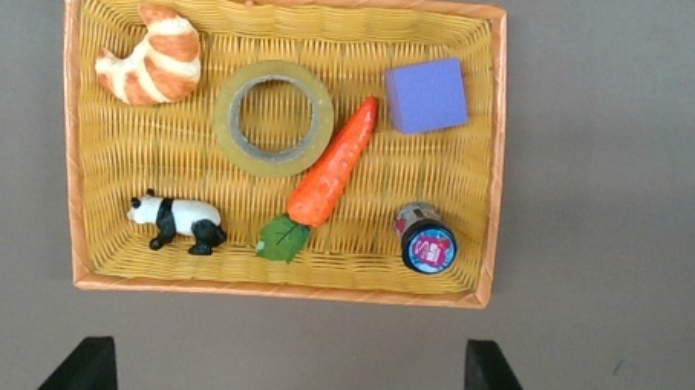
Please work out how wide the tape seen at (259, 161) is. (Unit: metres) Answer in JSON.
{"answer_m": 0.108}
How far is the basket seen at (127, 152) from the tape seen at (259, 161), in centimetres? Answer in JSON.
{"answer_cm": 14.3}
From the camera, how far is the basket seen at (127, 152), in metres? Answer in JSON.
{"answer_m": 0.594}
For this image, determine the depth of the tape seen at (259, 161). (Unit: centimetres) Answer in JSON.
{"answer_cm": 55.3}
